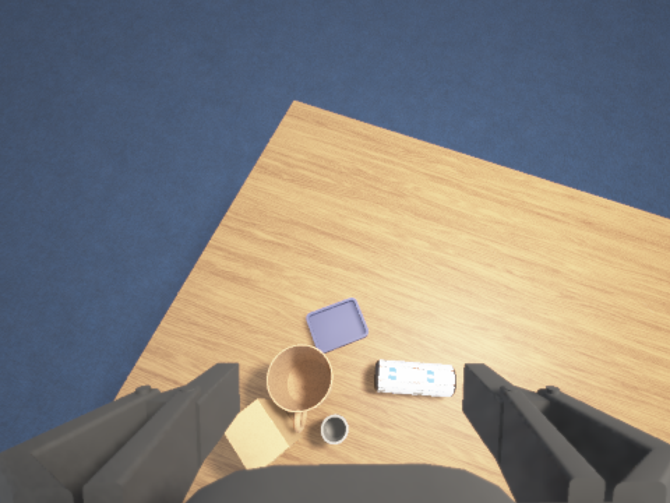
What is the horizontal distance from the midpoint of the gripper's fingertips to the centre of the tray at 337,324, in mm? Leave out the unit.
131
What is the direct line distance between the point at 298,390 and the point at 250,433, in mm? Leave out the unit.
146
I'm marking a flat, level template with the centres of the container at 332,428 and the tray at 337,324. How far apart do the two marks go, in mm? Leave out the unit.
173
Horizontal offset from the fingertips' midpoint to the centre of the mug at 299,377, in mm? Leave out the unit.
79
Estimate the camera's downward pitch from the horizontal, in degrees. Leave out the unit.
65
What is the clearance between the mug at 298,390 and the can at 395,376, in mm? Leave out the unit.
69
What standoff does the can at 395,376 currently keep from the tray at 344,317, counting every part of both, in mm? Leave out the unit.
49
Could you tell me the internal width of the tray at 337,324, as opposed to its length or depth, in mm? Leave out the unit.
69
